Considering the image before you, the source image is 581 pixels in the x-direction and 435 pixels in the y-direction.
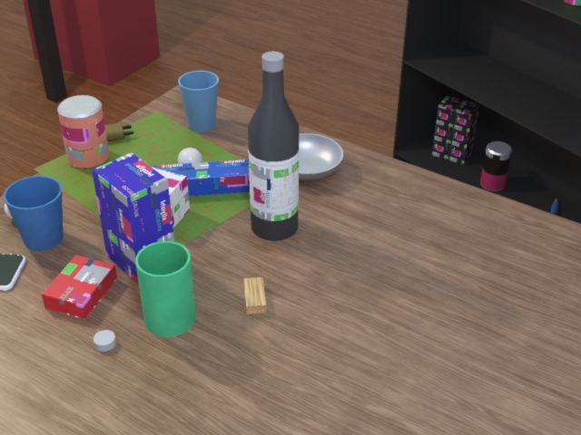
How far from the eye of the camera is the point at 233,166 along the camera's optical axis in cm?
140.6

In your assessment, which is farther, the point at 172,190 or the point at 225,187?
the point at 225,187

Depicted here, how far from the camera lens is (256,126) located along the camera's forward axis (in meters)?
1.198

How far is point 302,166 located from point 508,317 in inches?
18.48

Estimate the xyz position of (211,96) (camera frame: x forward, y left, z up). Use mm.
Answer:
(1513, 145, 221)

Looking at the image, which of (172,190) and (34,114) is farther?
(34,114)

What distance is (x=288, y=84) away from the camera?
3293 mm

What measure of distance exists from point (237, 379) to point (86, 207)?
457mm

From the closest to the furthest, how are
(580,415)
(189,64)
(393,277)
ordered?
(580,415)
(393,277)
(189,64)

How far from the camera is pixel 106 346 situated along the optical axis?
3.661ft

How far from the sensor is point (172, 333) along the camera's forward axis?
1.140m

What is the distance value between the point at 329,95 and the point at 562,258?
204.1 cm

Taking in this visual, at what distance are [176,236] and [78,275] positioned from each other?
178 millimetres

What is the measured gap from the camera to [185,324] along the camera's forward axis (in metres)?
1.143

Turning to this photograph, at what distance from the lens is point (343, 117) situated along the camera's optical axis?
309.8 cm

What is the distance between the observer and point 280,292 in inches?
47.79

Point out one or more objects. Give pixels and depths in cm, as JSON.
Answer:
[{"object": "box", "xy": [79, 286], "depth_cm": 118.0}, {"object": "cup", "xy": [200, 99], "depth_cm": 150.6}]

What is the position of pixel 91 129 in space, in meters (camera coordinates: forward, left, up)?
(1.415, 0.339, 0.151)
